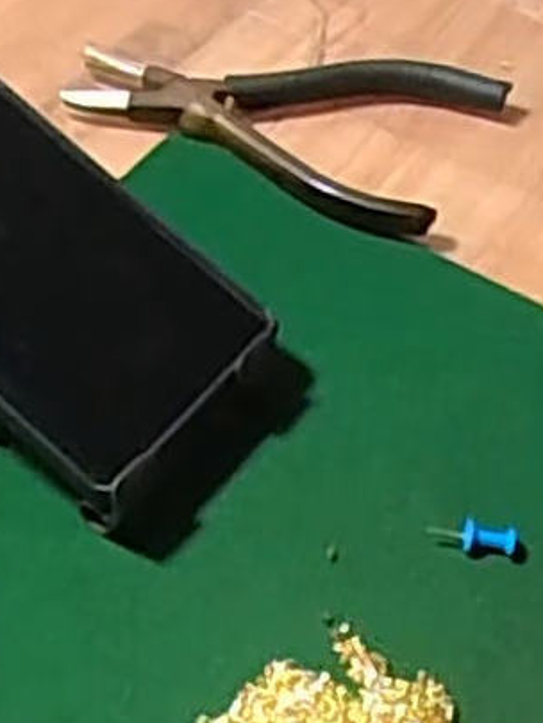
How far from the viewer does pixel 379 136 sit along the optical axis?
17.30 inches

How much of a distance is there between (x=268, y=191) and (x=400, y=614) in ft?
0.507

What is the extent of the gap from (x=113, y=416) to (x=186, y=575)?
1.74 inches

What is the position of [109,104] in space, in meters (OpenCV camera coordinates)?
(-0.055, -0.088, 0.434)

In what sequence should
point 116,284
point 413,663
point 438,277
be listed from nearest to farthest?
point 413,663
point 116,284
point 438,277

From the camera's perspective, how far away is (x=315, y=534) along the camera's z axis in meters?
0.336

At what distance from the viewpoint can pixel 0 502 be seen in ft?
1.117

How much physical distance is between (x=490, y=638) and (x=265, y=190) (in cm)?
16.7

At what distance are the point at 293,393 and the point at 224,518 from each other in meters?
0.046

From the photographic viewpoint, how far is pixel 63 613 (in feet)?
1.051

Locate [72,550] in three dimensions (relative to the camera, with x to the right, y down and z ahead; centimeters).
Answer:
(-5.1, 4.9, 33.1)

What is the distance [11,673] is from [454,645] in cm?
10.7

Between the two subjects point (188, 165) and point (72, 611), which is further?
point (188, 165)

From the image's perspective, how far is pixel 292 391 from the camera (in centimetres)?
36.5

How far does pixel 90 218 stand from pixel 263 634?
122 mm

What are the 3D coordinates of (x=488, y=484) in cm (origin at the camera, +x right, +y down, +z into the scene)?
(5.7, 3.2, 34.7)

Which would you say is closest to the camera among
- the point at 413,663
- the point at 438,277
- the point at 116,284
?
the point at 413,663

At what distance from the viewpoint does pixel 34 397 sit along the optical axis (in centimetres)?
32.3

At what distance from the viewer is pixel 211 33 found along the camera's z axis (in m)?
0.472

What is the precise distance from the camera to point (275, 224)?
0.409m

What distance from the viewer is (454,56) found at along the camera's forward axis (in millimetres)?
468

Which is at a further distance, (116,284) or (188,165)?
(188,165)

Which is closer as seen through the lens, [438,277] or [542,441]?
[542,441]
